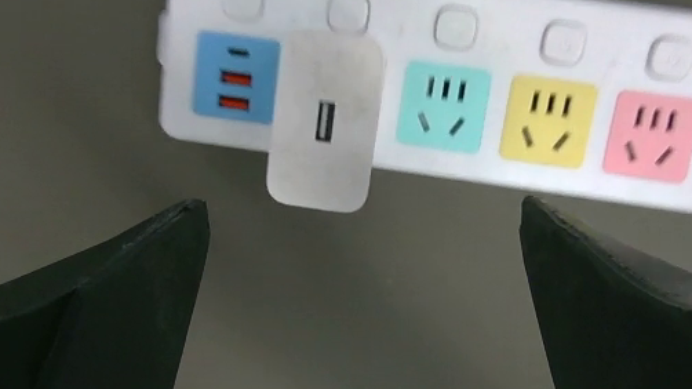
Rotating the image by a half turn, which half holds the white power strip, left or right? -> left
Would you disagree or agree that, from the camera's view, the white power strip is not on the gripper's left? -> agree
